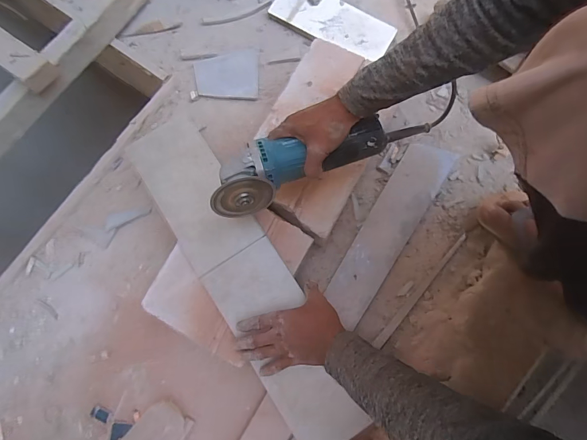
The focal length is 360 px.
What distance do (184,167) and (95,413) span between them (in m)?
0.45

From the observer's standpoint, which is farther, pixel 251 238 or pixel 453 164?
pixel 453 164

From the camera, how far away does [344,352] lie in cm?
42.4

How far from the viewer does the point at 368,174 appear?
0.70m

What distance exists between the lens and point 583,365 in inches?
19.82

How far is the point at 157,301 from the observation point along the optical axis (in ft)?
1.94

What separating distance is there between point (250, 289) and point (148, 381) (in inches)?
10.08

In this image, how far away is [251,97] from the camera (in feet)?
2.42

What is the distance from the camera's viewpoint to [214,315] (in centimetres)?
59.1

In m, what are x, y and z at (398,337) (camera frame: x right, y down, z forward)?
(0.181, 0.202, 0.622)

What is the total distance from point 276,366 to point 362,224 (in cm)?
29.8

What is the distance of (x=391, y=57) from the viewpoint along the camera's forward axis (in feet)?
1.38

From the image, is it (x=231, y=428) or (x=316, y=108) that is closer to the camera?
(x=316, y=108)

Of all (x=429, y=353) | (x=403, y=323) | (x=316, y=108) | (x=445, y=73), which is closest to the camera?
(x=445, y=73)

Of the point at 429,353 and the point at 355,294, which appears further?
the point at 355,294

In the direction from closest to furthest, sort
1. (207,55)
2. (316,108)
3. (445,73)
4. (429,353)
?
(445,73) < (316,108) < (429,353) < (207,55)

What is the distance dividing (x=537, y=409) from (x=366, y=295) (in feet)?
0.93

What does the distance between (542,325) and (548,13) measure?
44.0cm

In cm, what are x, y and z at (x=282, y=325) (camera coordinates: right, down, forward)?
(-1.5, 14.6, 49.8)

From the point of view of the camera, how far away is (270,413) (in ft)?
1.96

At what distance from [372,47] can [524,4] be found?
425mm

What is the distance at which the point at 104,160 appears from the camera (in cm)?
72.3

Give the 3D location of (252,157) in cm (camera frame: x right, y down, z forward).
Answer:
(-5.6, -8.6, 49.1)
